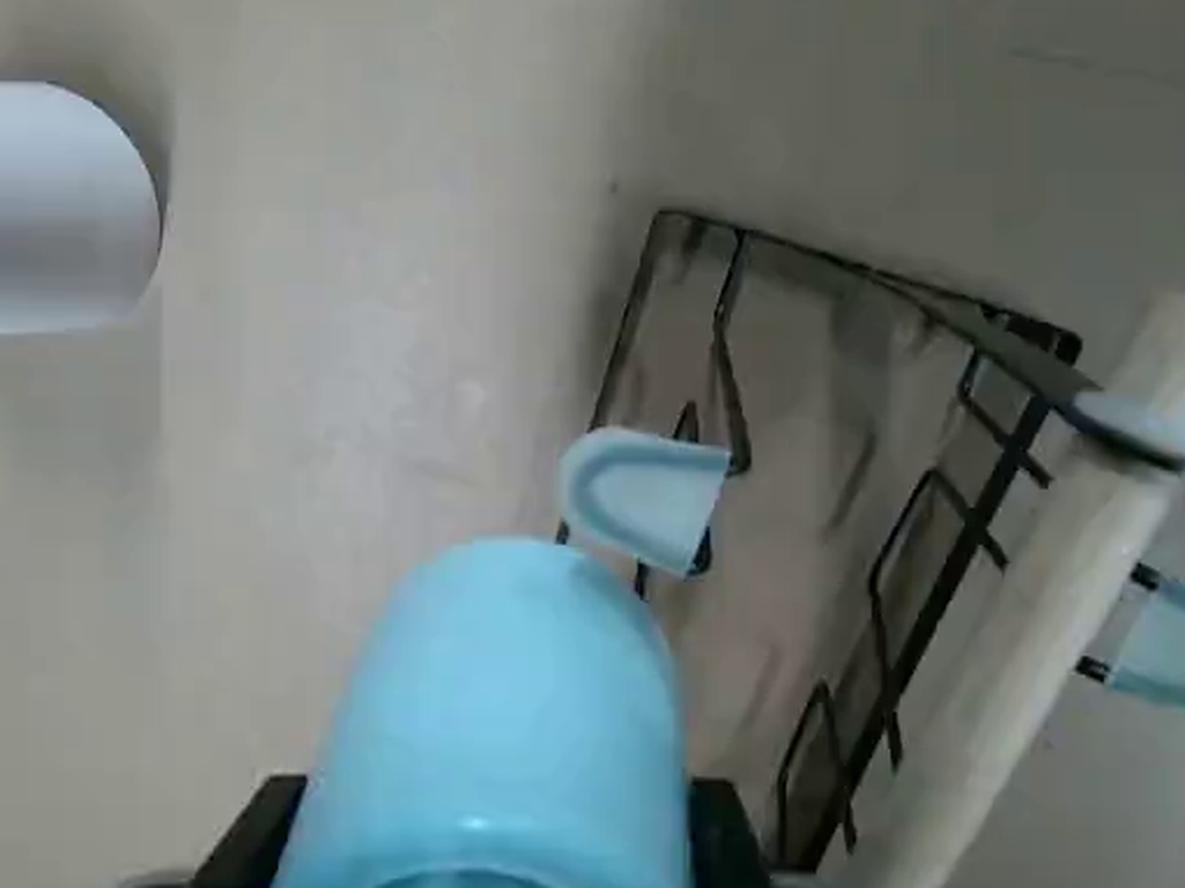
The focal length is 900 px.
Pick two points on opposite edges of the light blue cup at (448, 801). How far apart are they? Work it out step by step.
Real size ≈ 5.4 cm
Edge pixels: (304, 801), (682, 801)
Size in pixels = 682 - 304 = 378 px
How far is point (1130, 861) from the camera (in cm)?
33.8
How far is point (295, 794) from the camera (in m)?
0.137
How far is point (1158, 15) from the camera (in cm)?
24.3
